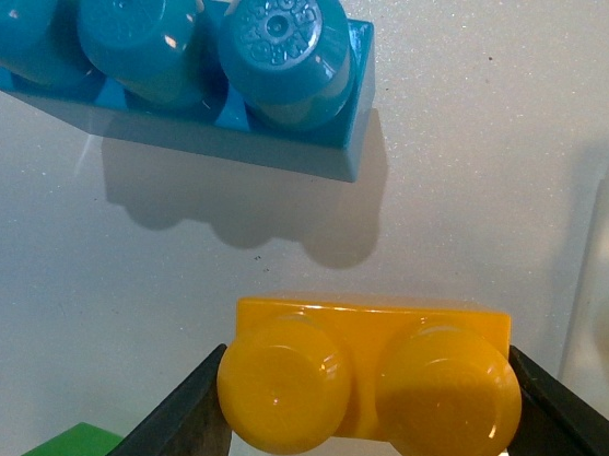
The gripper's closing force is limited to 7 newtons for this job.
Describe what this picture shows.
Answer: A close view from above shows an orange-yellow toy block with round studs between dark gripper fingers, near a blue studded block and a bit of something green on a light grey surface.
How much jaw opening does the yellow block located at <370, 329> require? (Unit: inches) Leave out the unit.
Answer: 1.1
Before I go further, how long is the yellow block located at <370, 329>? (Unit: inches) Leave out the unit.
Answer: 2.2
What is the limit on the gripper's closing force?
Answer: The closing force is limited to 7 newtons.
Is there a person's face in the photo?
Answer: No, there is no face in the photo.
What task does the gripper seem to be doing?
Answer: Picking up or placing toy blocks
